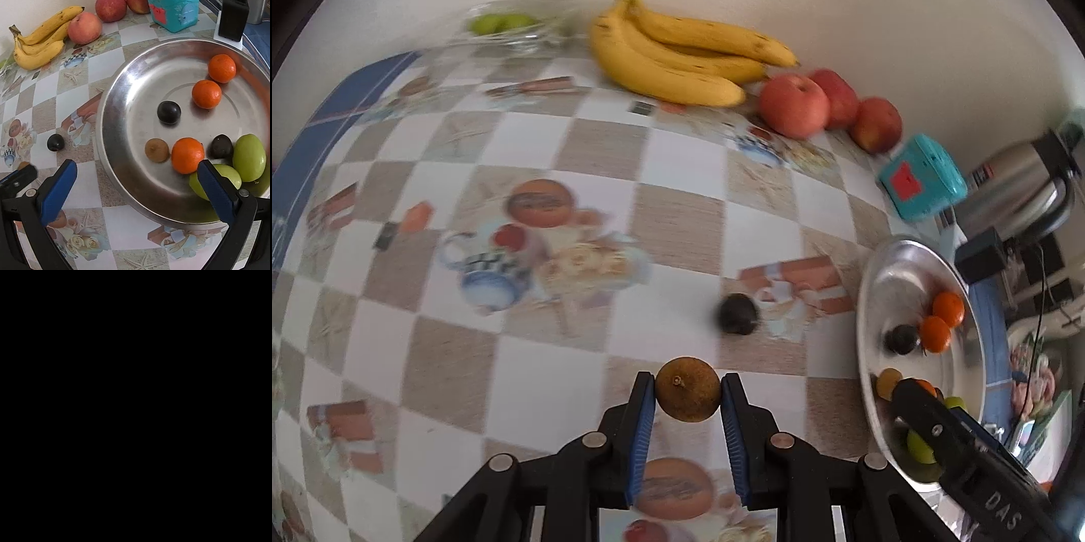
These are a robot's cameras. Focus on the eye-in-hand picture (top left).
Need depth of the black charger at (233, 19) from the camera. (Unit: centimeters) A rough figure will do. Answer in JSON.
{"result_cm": 14}
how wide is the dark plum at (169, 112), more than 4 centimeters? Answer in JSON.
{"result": false}
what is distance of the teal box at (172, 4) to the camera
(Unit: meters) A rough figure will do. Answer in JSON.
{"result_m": 0.18}
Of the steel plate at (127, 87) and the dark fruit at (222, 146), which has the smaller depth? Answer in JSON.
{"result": "dark fruit"}
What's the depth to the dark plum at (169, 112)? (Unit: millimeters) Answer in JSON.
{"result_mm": 164}
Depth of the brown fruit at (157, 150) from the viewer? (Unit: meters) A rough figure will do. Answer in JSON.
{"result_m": 0.15}
